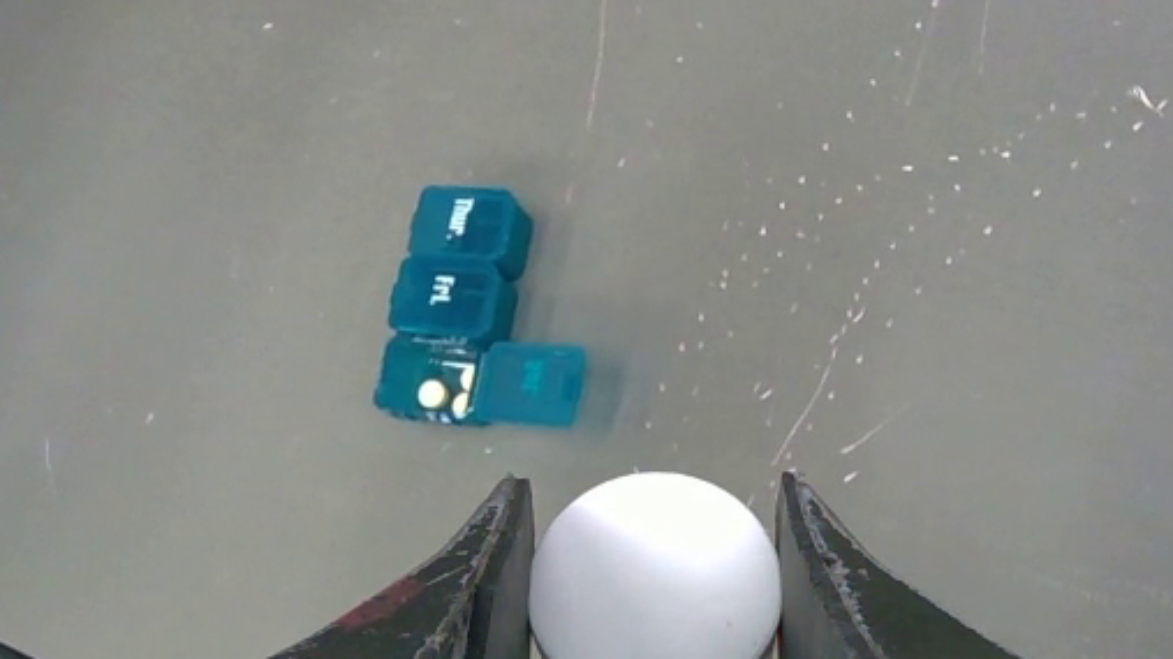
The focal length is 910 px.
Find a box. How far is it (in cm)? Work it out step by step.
Pixel: (461, 220)
Edges: (417, 210), (529, 241)
Apparent span = √((529 - 417)² + (241 - 210)²) = 116 px
True span ≈ 4.3 cm
Depth = focal length · true span / apparent span = 910 · 4.3 / 116 = 33.7 cm
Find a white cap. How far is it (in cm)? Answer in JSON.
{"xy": [655, 588], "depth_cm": 13.2}
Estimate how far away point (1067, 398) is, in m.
0.289
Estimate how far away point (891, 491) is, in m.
0.294
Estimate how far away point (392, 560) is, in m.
0.328
